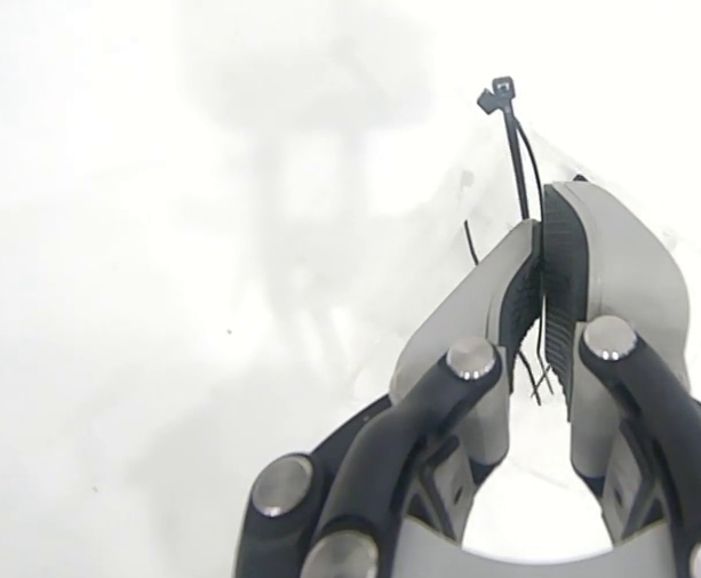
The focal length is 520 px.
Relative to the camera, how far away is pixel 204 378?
21.3 cm

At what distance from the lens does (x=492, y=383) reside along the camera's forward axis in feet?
0.262

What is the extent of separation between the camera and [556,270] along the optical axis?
0.100m

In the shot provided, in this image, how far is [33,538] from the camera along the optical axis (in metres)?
0.247

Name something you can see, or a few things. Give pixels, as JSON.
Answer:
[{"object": "thin black zip tie", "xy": [514, 142]}]

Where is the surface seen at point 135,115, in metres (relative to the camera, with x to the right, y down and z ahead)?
(-0.059, -0.053, 0.177)

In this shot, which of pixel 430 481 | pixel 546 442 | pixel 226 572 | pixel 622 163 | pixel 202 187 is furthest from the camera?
pixel 226 572

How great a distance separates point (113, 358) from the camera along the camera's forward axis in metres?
0.213

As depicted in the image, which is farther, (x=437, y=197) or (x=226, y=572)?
(x=226, y=572)

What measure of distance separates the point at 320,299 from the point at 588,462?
0.408ft

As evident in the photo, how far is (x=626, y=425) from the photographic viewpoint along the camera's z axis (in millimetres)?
68

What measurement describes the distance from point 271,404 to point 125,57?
4.83 inches

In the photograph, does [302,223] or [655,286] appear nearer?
[655,286]

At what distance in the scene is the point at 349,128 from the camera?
16.9cm

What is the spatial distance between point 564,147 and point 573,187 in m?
0.064

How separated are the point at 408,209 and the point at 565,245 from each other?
0.086 meters

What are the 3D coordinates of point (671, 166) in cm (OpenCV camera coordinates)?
(11.3, -4.3, 15.7)

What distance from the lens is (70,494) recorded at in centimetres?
23.8
